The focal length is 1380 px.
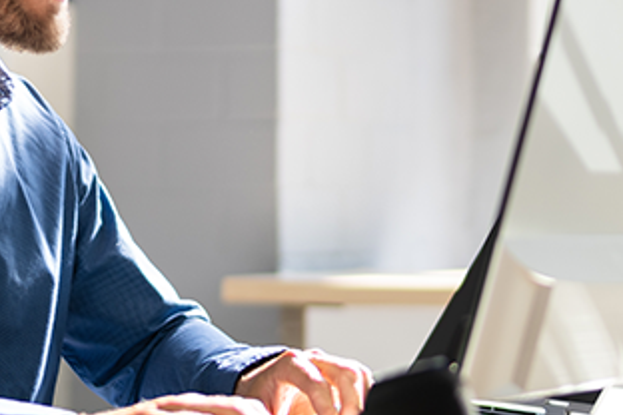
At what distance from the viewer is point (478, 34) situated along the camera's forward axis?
303 cm

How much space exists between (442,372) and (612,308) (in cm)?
21

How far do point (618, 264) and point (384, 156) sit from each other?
183cm

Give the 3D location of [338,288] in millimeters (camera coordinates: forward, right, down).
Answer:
(2346, 45, 136)

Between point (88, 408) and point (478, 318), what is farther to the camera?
point (88, 408)

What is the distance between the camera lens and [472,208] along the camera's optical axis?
3069mm

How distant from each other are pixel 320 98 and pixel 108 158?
418 millimetres

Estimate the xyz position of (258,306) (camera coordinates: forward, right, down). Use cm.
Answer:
(250, -10, 18)

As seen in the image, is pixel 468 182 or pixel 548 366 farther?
pixel 468 182

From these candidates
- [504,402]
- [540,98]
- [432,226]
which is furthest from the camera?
[432,226]

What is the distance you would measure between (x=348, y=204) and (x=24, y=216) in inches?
50.8

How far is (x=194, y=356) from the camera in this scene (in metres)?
1.38

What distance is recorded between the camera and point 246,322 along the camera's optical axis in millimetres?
2516

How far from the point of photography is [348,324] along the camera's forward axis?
2.41 metres

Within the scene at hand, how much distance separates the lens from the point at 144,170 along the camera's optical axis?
8.51ft

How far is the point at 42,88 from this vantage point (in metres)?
2.52

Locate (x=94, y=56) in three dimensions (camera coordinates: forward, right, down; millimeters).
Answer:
(2623, -416, -289)

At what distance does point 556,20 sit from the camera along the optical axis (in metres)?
0.86

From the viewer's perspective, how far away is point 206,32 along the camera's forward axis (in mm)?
2550

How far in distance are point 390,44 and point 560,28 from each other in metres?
1.93

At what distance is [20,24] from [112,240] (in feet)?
0.86

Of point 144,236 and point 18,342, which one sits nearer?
point 18,342

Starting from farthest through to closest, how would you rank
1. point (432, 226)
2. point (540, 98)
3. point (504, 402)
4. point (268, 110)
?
point (432, 226)
point (268, 110)
point (504, 402)
point (540, 98)
